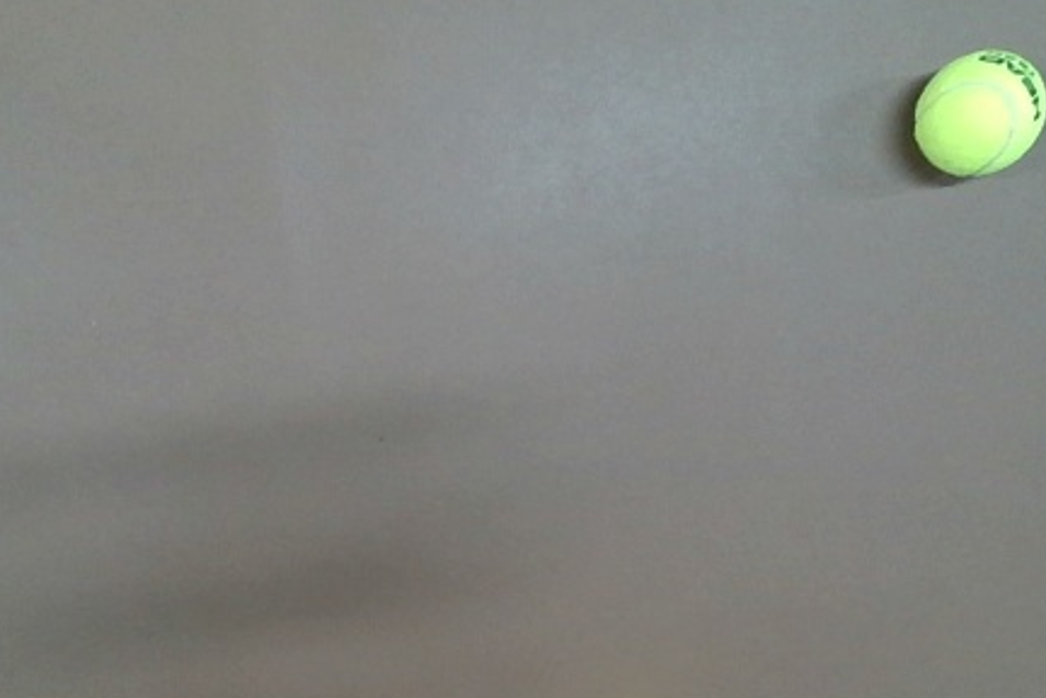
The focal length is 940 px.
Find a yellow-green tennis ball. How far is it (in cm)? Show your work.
Location: (984, 105)
Edges: (940, 72), (1022, 154)
Apparent size = √((1022 − 940)² + (154 − 72)²) = 116 px
Actual size ≈ 6.5 cm
Distance from the camera = focal length × actual size / apparent size = 940 × 6.5 / 116 = 52.7 cm
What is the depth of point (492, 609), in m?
0.646
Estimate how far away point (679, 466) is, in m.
0.620
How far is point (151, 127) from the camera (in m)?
0.573
